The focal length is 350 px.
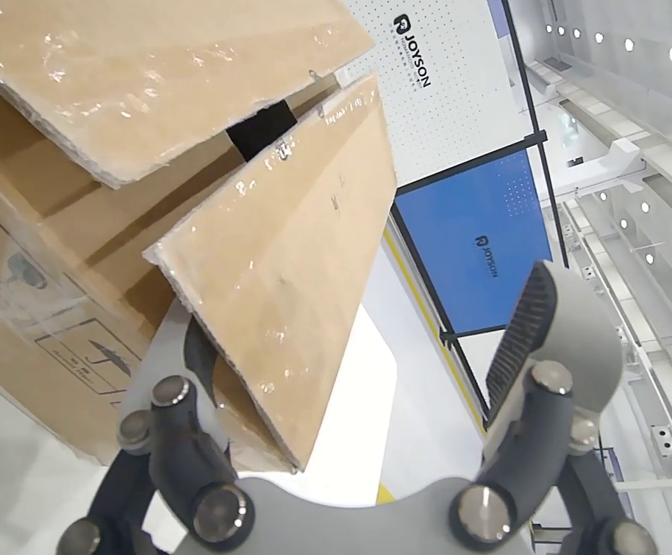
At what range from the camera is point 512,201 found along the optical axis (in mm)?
2309

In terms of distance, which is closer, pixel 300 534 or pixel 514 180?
pixel 300 534

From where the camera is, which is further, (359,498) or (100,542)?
(359,498)

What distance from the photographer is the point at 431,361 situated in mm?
2748

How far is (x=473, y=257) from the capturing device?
2.67m

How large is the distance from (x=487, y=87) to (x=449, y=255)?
1.23m

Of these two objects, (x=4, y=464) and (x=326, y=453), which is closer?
(x=4, y=464)

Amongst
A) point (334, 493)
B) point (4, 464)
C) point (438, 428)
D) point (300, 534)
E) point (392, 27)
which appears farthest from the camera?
point (438, 428)

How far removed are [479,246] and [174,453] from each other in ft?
9.04

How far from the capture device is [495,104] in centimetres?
204.2

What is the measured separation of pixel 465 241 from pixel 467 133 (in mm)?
796

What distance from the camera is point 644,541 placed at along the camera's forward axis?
0.06 meters

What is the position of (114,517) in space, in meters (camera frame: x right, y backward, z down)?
(-0.048, -0.081, 0.052)

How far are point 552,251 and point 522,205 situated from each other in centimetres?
45.3

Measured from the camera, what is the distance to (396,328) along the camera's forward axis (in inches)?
92.38

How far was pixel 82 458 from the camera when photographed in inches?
9.63

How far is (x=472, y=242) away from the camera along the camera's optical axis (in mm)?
2592

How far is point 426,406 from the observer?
2479 mm

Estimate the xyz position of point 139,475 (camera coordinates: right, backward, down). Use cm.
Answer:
(-4.5, -8.6, 4.6)

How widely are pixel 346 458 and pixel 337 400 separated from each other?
0.07m

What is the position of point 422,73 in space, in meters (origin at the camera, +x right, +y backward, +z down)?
(0.514, -2.076, -1.225)

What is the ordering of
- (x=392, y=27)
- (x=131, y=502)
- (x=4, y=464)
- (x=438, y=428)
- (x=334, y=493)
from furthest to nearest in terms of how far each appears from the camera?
(x=438, y=428) → (x=392, y=27) → (x=334, y=493) → (x=4, y=464) → (x=131, y=502)

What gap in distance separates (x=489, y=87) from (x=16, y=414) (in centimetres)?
240.6
